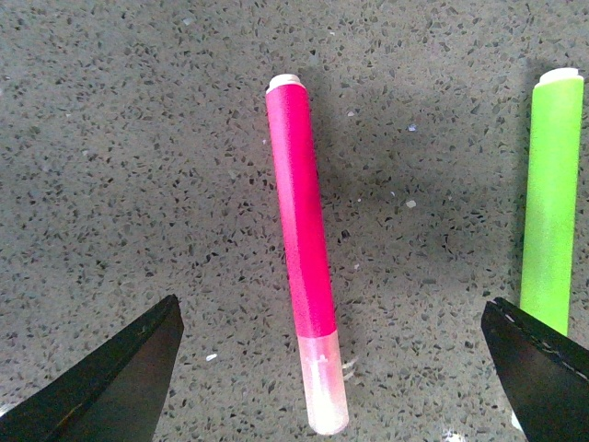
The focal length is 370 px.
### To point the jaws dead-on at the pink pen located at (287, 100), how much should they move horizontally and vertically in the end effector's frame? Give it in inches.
Left 0.4 inches; up 1.7 inches.

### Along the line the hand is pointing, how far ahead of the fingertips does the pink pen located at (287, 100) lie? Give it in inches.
2.2 inches.

